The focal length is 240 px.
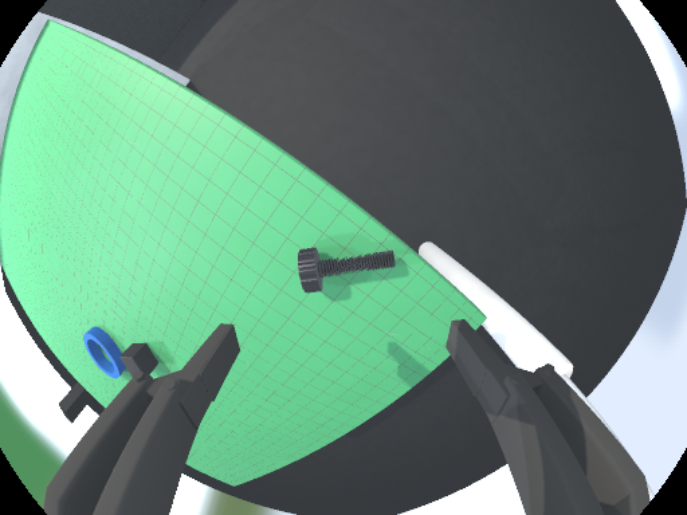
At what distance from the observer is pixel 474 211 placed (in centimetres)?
103.9

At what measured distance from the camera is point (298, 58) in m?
0.808

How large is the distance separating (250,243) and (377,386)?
9.16 inches

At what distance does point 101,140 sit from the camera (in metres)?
0.172

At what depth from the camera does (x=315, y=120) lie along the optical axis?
0.909 m

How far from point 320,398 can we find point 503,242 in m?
1.214

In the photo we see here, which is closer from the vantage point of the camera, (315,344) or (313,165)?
(315,344)

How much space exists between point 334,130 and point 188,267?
2.927 ft

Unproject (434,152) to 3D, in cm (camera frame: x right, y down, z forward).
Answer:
(39.8, -46.3, 95.5)

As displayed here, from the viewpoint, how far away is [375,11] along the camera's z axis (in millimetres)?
721

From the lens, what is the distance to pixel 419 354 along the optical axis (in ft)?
0.876

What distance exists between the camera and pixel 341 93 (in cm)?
87.1

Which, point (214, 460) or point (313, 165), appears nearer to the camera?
point (214, 460)

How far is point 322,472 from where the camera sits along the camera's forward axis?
6.061 feet

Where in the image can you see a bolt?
(336,266)

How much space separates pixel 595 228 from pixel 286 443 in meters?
2.093

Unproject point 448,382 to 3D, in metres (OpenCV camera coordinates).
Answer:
(0.712, 0.848, 1.397)

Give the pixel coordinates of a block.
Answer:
(138, 358)

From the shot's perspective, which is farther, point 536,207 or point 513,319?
point 536,207
